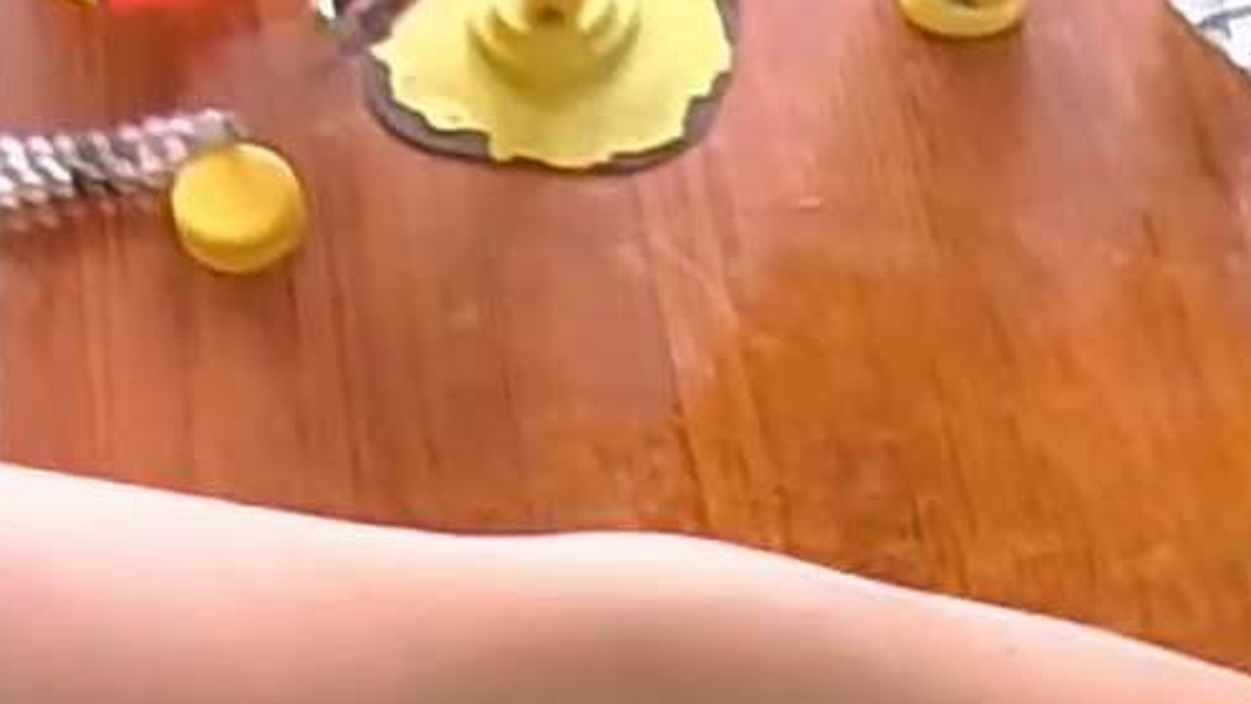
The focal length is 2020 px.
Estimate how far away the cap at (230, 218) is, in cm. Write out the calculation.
Edges: (168, 210), (308, 210)
Real size ≈ 3.3 cm
Size in pixels = 308 - 168 = 140 px
Depth = focal length * real size / size in pixels = 2020 * 3.3 / 140 = 47.6 cm
